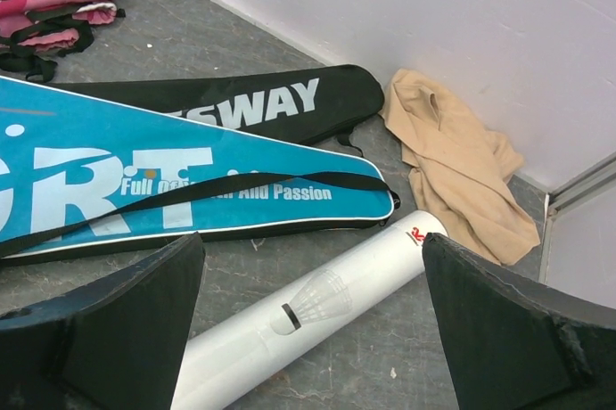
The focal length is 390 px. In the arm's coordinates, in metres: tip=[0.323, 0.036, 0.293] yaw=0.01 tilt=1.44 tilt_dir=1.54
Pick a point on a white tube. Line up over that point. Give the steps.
White tube: at (315, 312)
Spot straight below the gripper: (246, 345)
Offset right in the image ≈ 0.061 m
Offset up in the image ≈ 0.033 m
Image right, in the arm's axes = (cos(yaw), sin(yaw)) = (cos(0.01), sin(0.01)) = (1.000, 0.010)
Image up, in the arm's axes = (-sin(yaw), cos(yaw)) = (-0.010, 1.000)
Move = offset right × image right + offset up × image up = 0.061 × (1.000, 0.010) + 0.033 × (-0.010, 1.000) = (0.061, 0.034) m
Goal = tip + move = (0.323, 0.036) + (0.061, 0.034) = (0.384, 0.070) m
Length of the move = √(0.061² + 0.034²) = 0.070 m
Lined up before moving (within 0.02 m)? 0.070 ≥ 0.02, so no
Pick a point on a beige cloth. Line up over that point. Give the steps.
Beige cloth: at (454, 160)
Spot straight below the gripper: (246, 345)
Offset right in the image ≈ 0.266 m
Offset up in the image ≈ 0.261 m
Image right, in the arm's axes = (cos(yaw), sin(yaw)) = (cos(0.01), sin(0.01)) = (1.000, 0.010)
Image up, in the arm's axes = (-sin(yaw), cos(yaw)) = (-0.010, 1.000)
Move = offset right × image right + offset up × image up = 0.266 × (1.000, 0.010) + 0.261 × (-0.010, 1.000) = (0.263, 0.264) m
Goal = tip + move = (0.323, 0.036) + (0.263, 0.264) = (0.586, 0.300) m
Length of the move = √(0.263² + 0.264²) = 0.373 m
Lined up before moving (within 0.02 m)? 0.373 ≥ 0.02, so no
